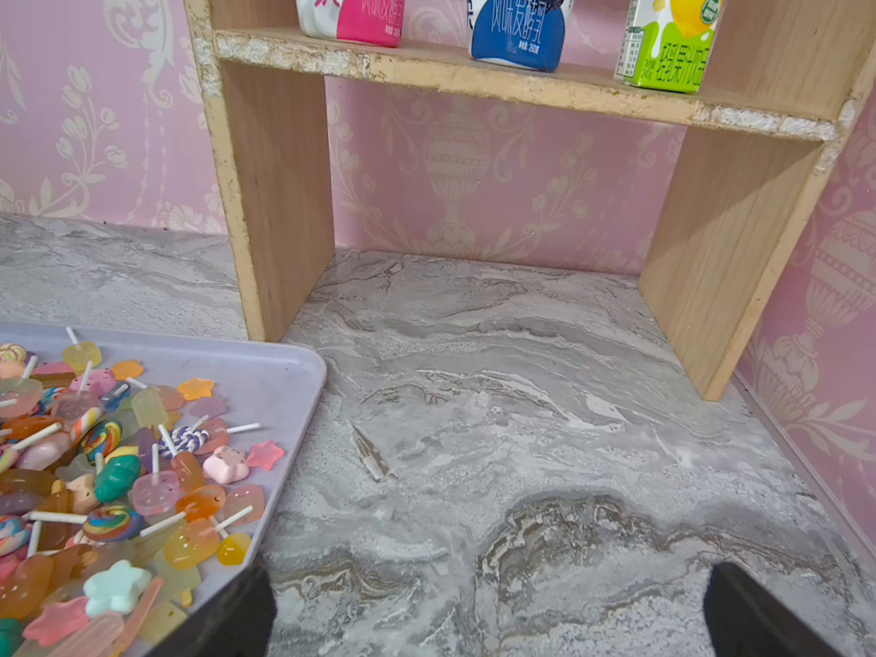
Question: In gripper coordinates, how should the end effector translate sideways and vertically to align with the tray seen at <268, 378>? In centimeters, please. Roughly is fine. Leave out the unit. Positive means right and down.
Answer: [-17, 9]

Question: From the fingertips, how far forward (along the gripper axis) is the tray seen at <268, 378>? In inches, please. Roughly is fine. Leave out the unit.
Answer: 9

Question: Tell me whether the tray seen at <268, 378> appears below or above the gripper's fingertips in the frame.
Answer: above

